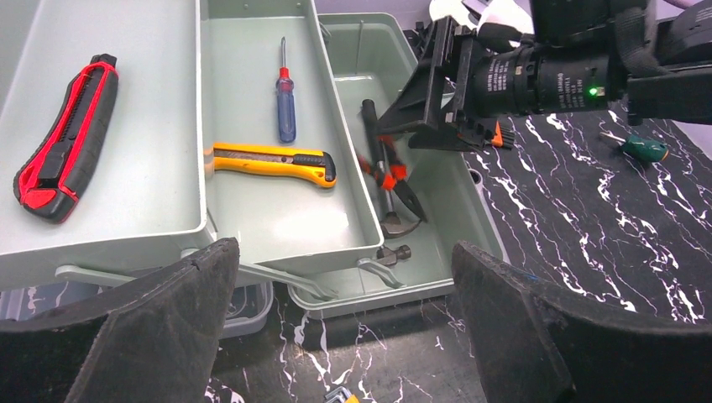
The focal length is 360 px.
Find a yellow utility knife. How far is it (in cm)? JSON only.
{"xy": [260, 159], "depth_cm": 34.8}
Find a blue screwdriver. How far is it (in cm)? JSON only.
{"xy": [285, 84], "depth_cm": 40.2}
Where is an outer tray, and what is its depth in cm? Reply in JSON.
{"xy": [441, 182], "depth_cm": 45.8}
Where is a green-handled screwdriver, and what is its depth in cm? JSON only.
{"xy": [646, 150], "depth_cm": 58.4}
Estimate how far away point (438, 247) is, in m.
0.47
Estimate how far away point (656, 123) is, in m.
0.66
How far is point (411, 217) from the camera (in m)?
0.49
